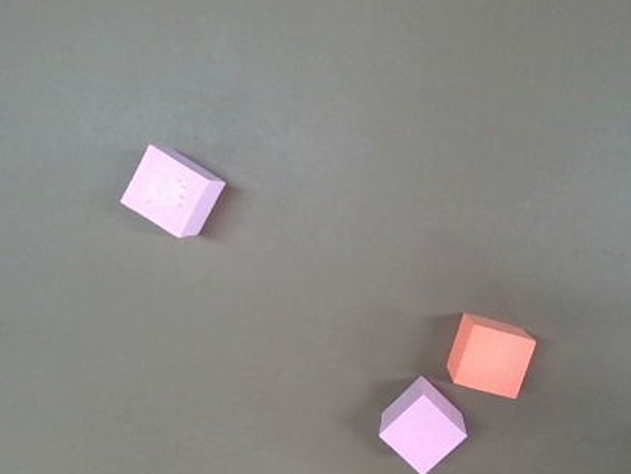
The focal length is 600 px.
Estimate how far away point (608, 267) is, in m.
0.598
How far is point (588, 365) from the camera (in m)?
0.619
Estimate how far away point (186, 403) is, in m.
0.640
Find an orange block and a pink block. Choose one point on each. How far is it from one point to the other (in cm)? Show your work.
Orange block: pixel (491, 353), depth ≈ 55.6 cm
Pink block: pixel (173, 191), depth ≈ 53.5 cm
Gap across the image ≈ 32.5 cm
Depth gap = 55.6 − 53.5 = 2.1 cm
Total distance = √(gap across the image² + depth gap²) = √(32.5² + 2.1²) = 32.6 cm
